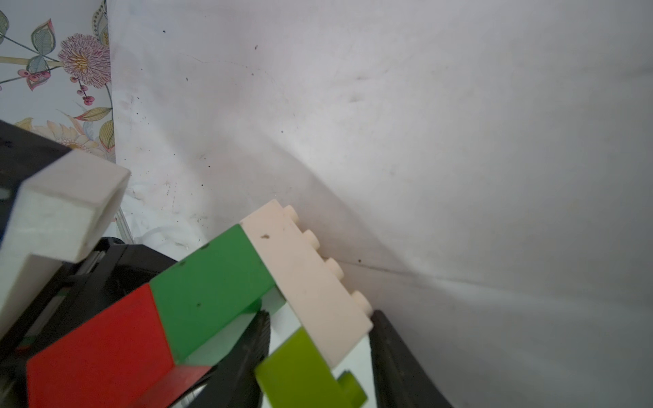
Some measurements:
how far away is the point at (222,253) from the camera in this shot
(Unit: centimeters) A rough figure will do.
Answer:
9 cm
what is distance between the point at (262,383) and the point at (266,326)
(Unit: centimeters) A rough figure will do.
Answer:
2 cm
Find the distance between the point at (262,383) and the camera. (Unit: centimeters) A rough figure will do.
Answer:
7 cm
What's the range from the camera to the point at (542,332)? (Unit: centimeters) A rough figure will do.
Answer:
6 cm
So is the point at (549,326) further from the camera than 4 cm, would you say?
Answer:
yes
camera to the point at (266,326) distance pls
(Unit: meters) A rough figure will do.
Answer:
0.09 m
